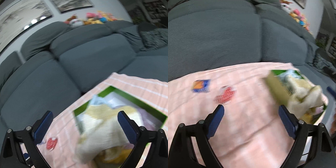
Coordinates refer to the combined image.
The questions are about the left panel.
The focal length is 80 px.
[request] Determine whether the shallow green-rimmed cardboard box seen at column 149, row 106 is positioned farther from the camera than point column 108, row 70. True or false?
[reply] False
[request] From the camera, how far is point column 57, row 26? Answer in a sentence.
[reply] The distance from the camera to point column 57, row 26 is 62.2 centimeters.
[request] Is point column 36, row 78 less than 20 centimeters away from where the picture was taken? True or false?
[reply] False
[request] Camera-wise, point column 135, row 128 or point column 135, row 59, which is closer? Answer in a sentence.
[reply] Measured from the camera, the closer of point column 135, row 128 and point column 135, row 59 is point column 135, row 128.
